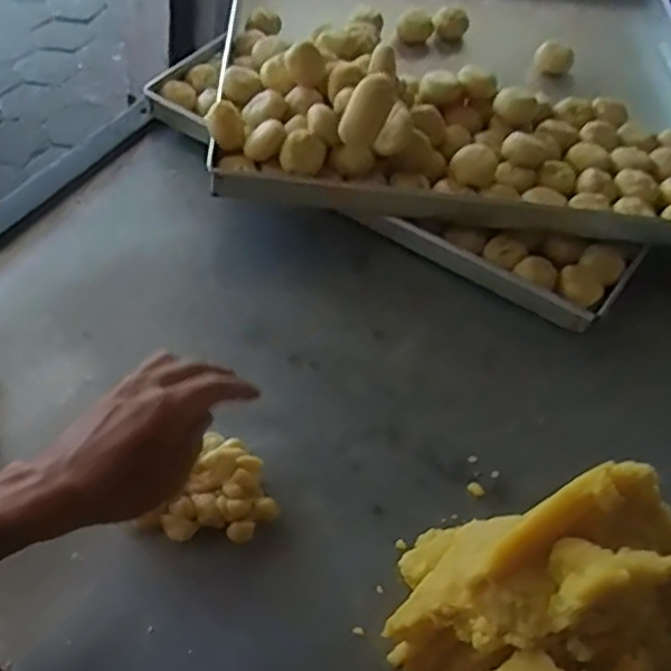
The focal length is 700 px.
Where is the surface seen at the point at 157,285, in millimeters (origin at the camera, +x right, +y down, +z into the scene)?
(-164, -46, 637)

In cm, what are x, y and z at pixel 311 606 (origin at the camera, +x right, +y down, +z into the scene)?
(-1.6, 18.9, 47.0)

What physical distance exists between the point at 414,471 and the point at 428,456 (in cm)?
1.9

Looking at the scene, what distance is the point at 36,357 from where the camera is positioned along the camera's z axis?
566 mm

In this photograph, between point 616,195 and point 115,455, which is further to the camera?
point 616,195

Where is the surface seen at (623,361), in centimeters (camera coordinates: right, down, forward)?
(24.1, 2.9, 66.9)

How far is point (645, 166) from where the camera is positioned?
0.781 m

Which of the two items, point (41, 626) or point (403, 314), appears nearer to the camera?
point (41, 626)

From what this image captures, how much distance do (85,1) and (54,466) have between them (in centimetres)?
243.5

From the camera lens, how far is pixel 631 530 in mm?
421

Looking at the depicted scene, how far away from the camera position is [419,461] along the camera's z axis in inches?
22.64

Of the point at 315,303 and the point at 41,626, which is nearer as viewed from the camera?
the point at 41,626

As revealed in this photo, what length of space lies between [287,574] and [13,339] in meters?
0.312

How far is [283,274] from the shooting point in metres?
0.669

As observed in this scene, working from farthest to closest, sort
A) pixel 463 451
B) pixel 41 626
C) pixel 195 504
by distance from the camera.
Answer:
pixel 463 451 → pixel 195 504 → pixel 41 626

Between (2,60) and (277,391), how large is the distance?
203.6cm

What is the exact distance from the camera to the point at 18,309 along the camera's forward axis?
23.57 inches

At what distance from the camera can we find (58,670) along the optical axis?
397mm

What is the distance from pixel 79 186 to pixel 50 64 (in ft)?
5.723

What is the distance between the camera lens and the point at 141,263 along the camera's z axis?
650 mm

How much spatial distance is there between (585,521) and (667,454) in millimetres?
234

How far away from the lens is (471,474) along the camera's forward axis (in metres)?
0.570

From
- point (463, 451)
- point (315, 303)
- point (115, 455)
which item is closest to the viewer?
point (115, 455)
